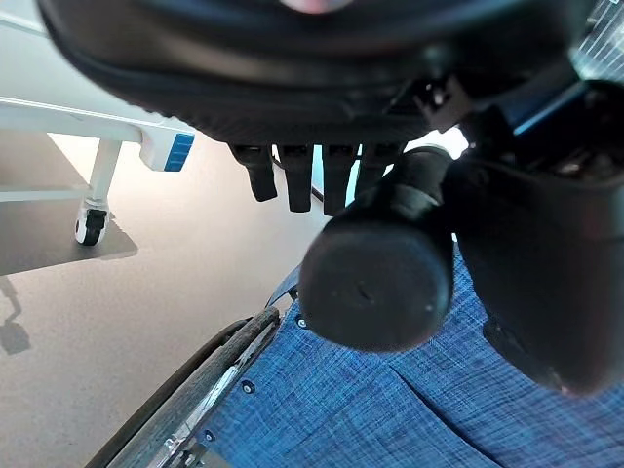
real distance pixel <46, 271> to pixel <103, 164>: 0.288 metres
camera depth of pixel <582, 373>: 0.057 metres
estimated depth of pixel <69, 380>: 0.564 metres
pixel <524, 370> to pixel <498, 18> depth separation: 0.027 metres
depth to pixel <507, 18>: 0.044 metres
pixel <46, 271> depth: 0.684 metres
